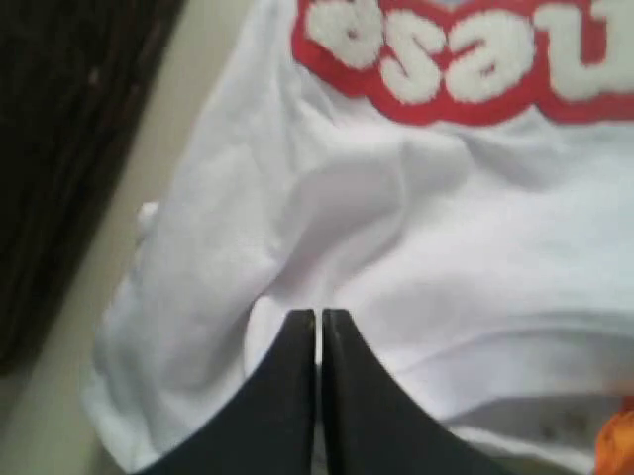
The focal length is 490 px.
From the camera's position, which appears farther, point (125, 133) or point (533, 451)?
point (125, 133)

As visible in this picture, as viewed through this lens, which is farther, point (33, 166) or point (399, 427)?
point (33, 166)

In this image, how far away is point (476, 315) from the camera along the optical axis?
0.176 m

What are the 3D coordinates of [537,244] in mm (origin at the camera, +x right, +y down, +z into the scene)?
(84, 11, 186)

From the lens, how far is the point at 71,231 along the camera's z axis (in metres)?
0.258

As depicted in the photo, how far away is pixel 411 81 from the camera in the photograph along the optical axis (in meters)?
0.230

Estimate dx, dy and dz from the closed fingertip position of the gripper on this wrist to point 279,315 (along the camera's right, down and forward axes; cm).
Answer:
(-1.6, 0.9, 8.0)

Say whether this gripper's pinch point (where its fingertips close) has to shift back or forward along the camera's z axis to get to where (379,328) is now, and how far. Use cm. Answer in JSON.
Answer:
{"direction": "forward", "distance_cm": 6.8}

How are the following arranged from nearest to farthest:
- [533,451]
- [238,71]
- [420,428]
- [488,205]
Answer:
1. [420,428]
2. [533,451]
3. [488,205]
4. [238,71]

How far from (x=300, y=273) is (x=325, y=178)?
0.043 meters

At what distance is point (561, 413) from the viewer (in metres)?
0.164

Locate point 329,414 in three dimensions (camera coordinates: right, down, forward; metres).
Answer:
(0.003, 0.038, 0.094)

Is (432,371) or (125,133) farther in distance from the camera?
(125,133)

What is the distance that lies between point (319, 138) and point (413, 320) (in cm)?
9.2

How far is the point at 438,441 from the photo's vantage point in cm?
6.6

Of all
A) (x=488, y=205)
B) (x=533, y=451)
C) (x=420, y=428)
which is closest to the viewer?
(x=420, y=428)

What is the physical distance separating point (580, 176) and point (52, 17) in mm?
245

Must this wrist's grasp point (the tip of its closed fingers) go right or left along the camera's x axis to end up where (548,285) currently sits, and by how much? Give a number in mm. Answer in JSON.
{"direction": "right", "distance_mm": 80}

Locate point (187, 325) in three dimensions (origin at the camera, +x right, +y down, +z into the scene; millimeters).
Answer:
(-52, 45, 199)

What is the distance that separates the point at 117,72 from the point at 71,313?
0.133 m

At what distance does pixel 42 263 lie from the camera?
0.244 metres

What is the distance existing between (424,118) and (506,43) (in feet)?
0.162

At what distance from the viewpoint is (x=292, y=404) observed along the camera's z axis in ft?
0.249

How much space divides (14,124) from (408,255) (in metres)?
0.185

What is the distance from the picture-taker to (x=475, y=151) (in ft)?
0.697

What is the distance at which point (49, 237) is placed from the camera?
0.806 ft

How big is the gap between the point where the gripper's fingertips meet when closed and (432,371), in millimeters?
73
